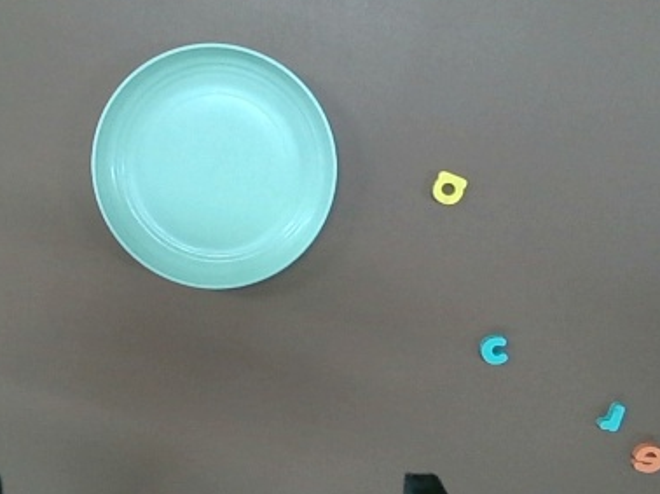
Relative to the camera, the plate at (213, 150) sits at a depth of 0.558 meters.
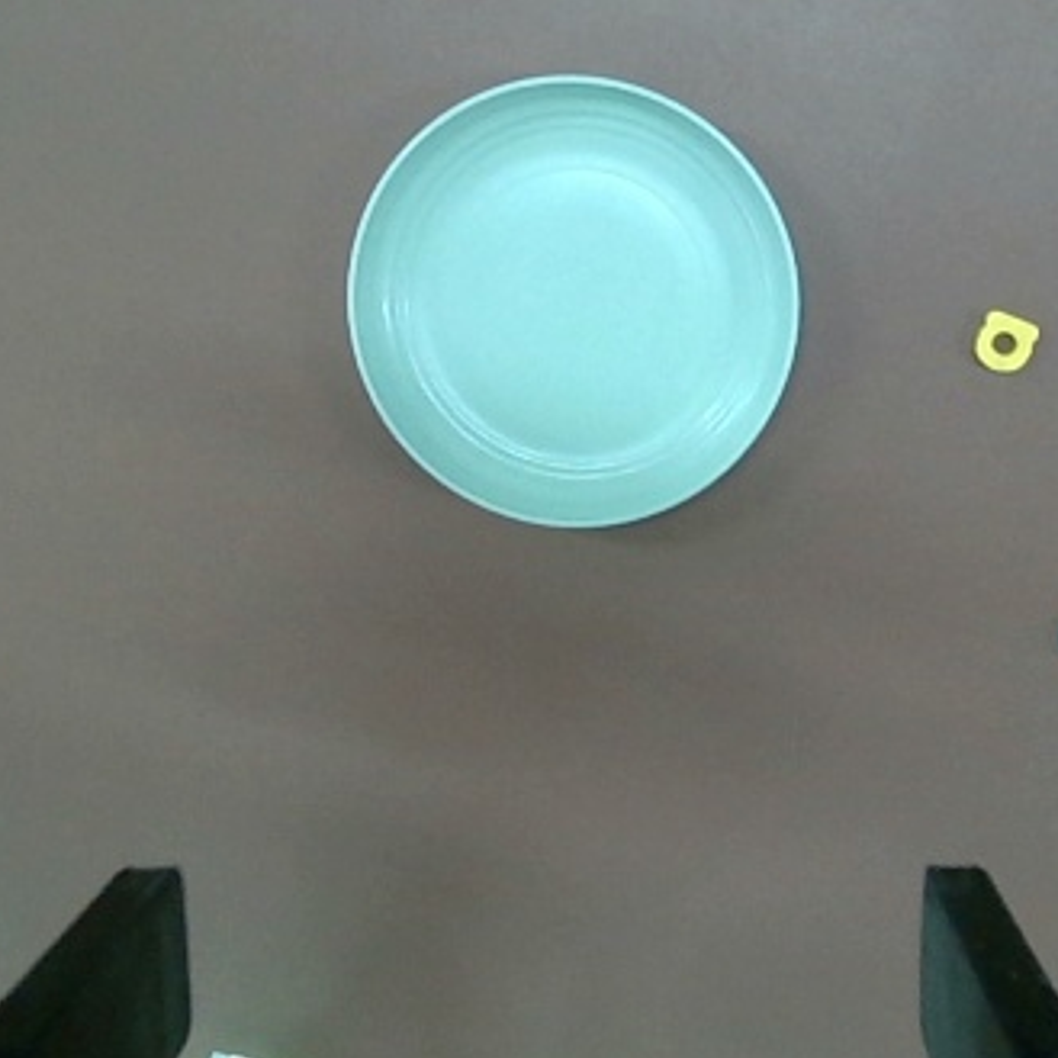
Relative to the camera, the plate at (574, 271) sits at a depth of 0.558 meters.
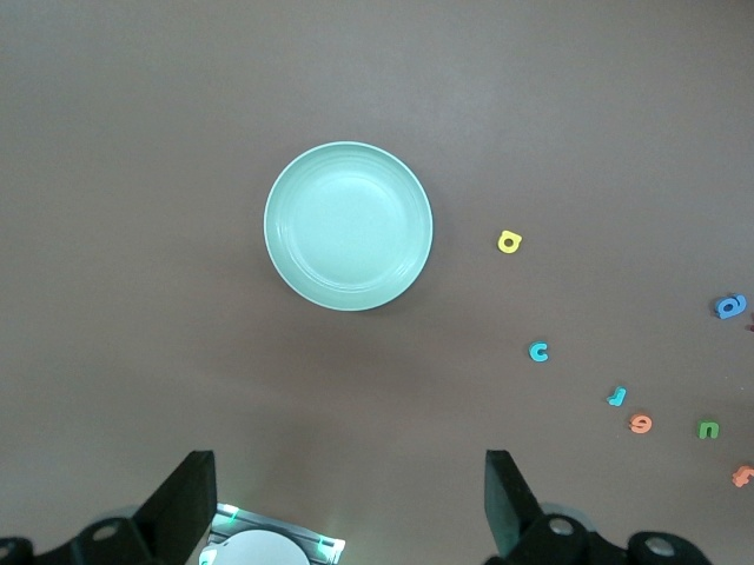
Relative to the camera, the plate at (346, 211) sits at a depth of 0.546 meters.
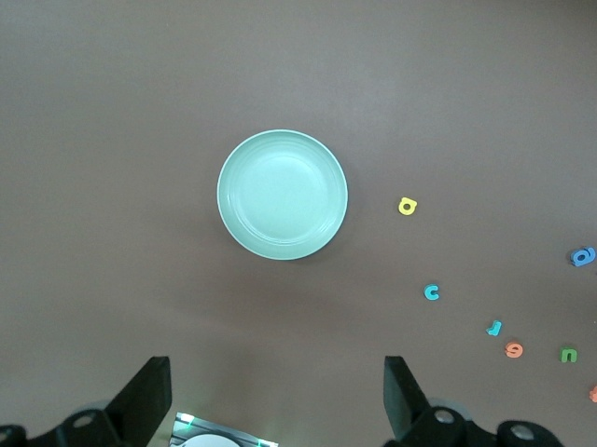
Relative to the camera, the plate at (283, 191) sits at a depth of 0.561 meters.
